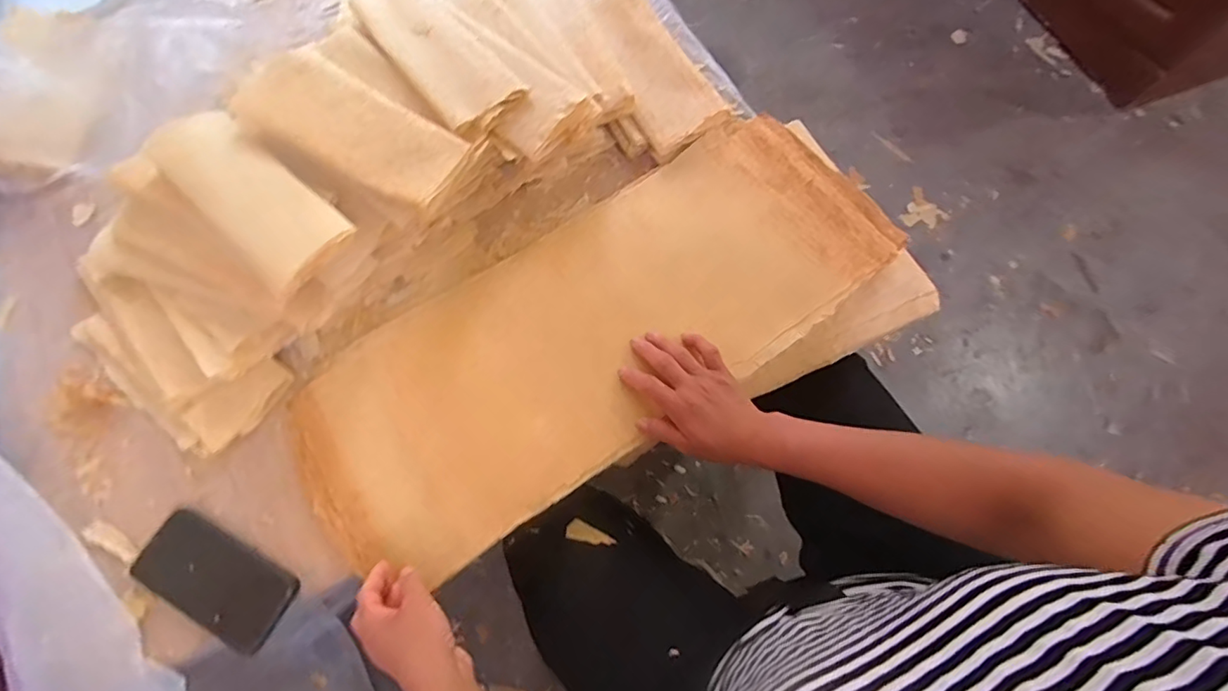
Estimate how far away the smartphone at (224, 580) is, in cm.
56.2
